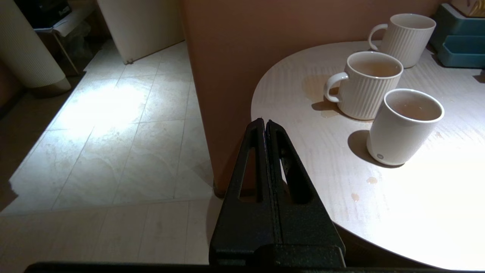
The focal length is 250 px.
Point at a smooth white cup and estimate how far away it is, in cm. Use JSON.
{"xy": [369, 78], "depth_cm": 42.2}
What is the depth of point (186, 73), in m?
2.04
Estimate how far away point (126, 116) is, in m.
1.69
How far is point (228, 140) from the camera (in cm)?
100.8
